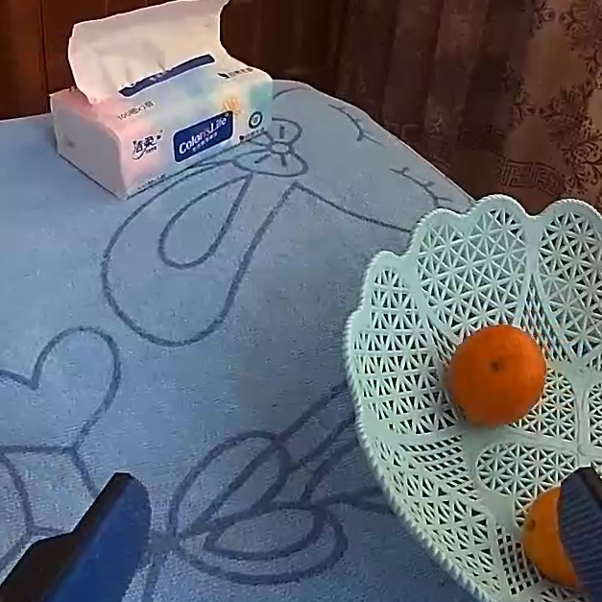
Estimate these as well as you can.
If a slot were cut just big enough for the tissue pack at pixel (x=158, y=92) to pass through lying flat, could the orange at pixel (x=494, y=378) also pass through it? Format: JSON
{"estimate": "yes"}
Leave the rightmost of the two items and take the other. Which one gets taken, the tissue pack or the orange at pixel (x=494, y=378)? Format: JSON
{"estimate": "the tissue pack"}
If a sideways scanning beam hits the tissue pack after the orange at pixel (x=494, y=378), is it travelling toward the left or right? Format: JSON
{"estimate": "left"}
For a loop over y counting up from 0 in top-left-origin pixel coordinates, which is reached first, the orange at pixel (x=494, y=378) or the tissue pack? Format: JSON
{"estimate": "the tissue pack"}
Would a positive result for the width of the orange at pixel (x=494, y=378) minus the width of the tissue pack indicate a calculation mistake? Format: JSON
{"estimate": "yes"}
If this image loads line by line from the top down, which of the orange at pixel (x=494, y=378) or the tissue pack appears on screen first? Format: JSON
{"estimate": "the tissue pack"}
